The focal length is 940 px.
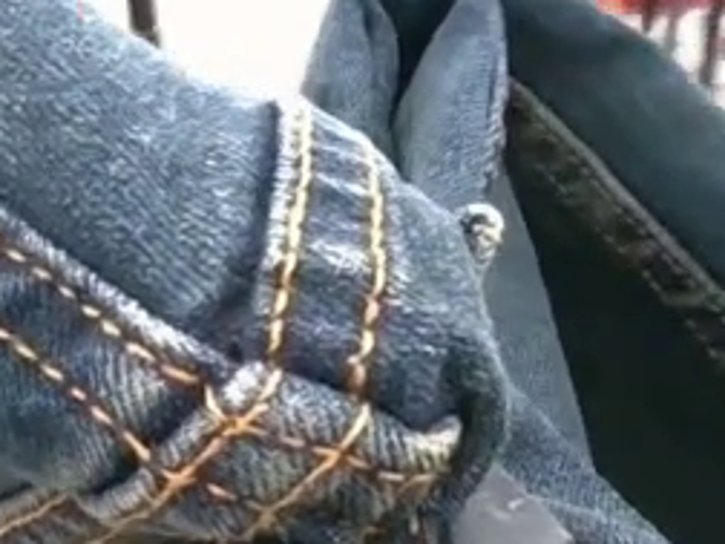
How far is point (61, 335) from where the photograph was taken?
7.9cm

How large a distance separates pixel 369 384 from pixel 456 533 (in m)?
0.01

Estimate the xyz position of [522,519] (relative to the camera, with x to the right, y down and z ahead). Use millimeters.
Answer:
(14, 22, 82)

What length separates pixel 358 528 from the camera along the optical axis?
3.13 inches

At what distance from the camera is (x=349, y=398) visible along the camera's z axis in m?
0.08

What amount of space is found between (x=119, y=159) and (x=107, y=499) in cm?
3.1

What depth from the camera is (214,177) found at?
86mm

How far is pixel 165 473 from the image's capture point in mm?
78

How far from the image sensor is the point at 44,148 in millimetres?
81

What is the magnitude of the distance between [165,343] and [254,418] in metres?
0.01

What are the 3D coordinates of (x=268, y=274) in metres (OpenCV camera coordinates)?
(-0.008, 0.000, 0.082)

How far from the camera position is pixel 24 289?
7.8cm

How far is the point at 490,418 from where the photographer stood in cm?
8.7

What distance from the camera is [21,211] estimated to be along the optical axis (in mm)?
79

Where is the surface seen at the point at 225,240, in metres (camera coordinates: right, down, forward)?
(-0.013, -0.003, 0.083)

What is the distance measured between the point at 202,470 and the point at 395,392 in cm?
1.8

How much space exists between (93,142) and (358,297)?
0.092 feet
